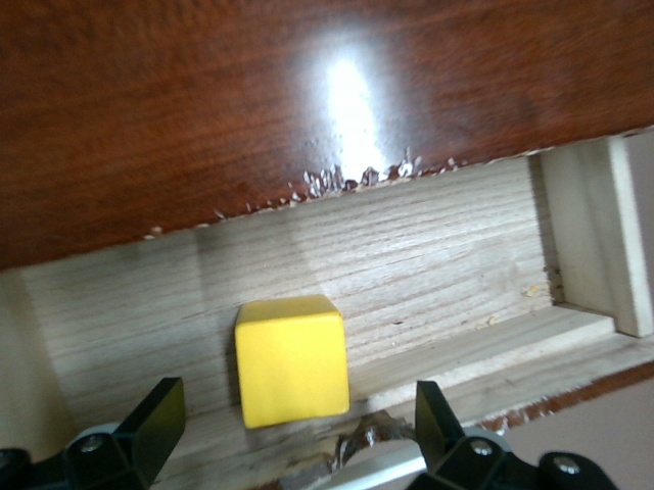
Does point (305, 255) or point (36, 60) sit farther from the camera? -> My answer is point (305, 255).
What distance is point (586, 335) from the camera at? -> Looks like 9 in.
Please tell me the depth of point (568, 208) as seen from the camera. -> It's about 9 in away.
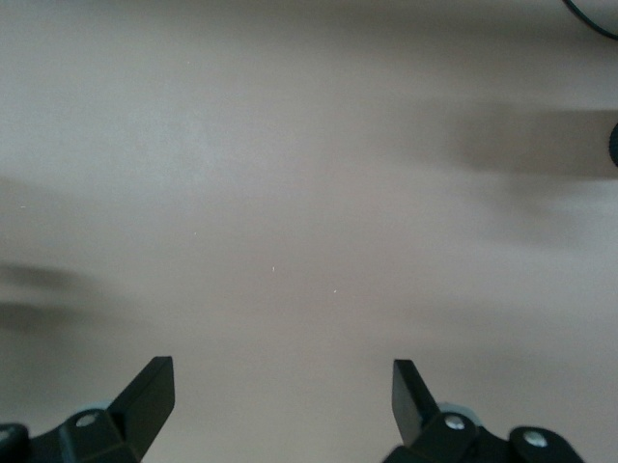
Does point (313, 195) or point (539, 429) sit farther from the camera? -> My answer is point (313, 195).
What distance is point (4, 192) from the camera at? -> Looks like 22 in.
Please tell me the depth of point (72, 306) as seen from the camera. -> It's about 23 in away.
